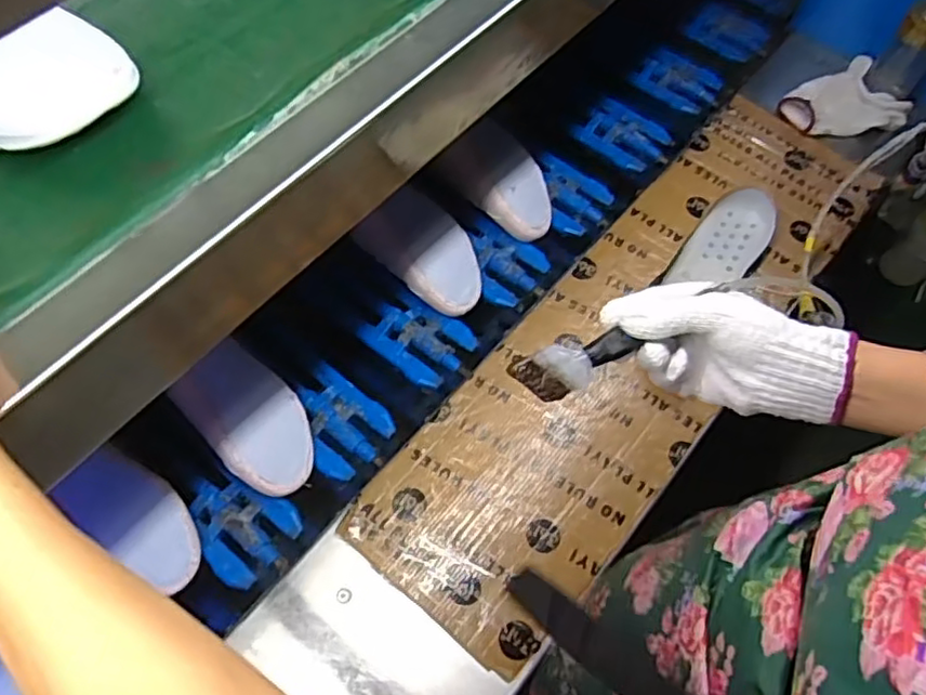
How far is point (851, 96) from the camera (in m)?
0.89
